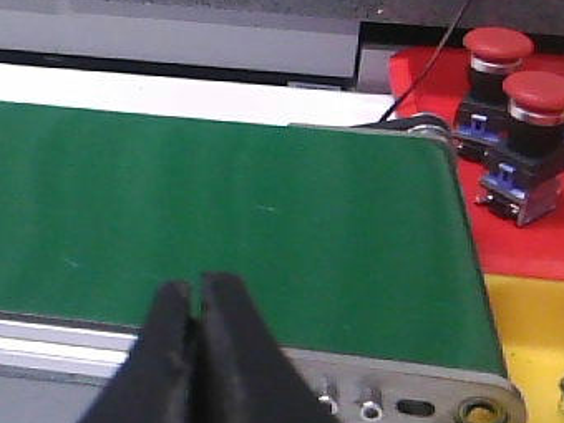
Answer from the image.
Of the red tray @ [529, 239] and the yellow tray @ [529, 362], the camera is farther from the red tray.
Relative to the camera, the surface at [19, 218] sits at a depth of 0.313 meters.
How much farther the surface at [233, 10] is than the surface at [340, 189] from the camera: 0.207 meters.
The distance from the camera to the surface at [43, 355] is 0.272 meters.
The photo places the surface at [460, 184] at a depth of 0.369 meters.
From the viewpoint of this photo, the surface at [410, 262] is 0.313 meters away.
